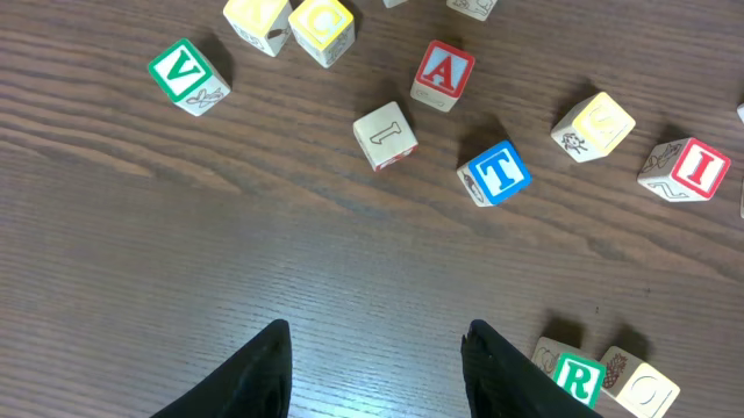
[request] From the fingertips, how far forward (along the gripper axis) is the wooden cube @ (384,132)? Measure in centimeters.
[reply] 15.2 centimeters from the fingertips.
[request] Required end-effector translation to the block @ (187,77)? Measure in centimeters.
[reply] It needs 11.2 centimeters left, 4.4 centimeters up and 16.5 centimeters forward.
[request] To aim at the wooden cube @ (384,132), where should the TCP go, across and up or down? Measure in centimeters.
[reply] It needs 0.6 centimeters right and 1.4 centimeters up.
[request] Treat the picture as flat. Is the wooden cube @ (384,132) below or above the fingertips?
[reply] The wooden cube @ (384,132) appears above the fingertips in the picture.
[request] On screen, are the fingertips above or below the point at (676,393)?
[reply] The fingertips appear above the point at (676,393) in the image.
